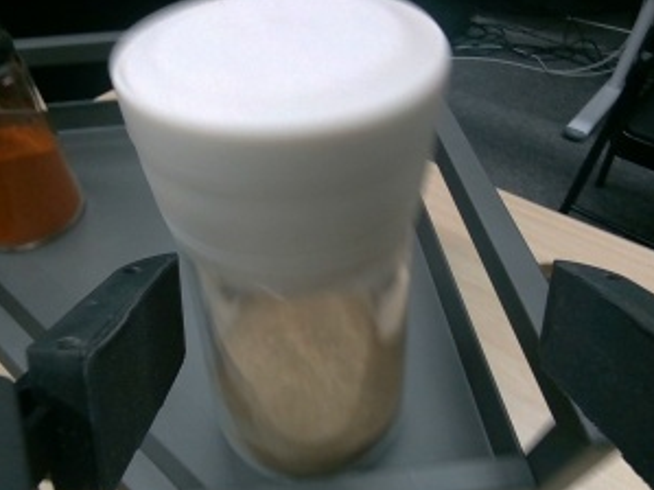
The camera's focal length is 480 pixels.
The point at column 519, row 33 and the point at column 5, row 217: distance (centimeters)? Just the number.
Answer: 284.4
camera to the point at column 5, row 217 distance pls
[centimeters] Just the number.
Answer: 20.5
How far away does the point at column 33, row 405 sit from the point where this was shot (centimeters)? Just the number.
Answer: 6.1
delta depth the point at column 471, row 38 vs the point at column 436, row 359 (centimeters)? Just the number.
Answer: 237.0
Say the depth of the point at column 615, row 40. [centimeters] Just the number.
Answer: 243.5
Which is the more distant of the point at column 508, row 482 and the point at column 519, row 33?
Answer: point at column 519, row 33
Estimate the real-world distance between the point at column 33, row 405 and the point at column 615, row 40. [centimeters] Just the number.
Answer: 300.3
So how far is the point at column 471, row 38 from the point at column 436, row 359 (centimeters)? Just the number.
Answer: 273.3
